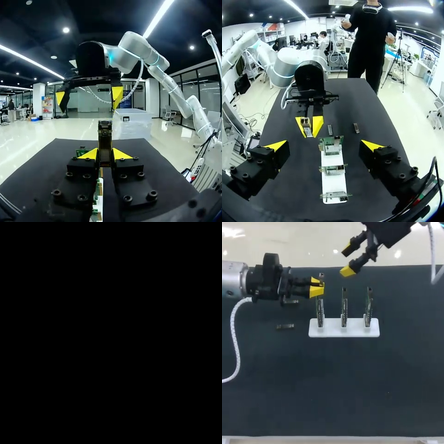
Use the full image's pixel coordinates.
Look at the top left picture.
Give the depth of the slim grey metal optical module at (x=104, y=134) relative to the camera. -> The depth is 10.7 cm.
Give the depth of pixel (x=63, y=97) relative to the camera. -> The depth is 16.4 cm.
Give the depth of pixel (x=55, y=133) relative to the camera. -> The depth is 290.7 cm.
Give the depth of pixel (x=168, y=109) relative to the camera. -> The depth is 448.0 cm.
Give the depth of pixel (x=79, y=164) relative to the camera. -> The depth is 6.8 cm.
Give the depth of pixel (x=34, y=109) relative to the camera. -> The depth is 465.5 cm.
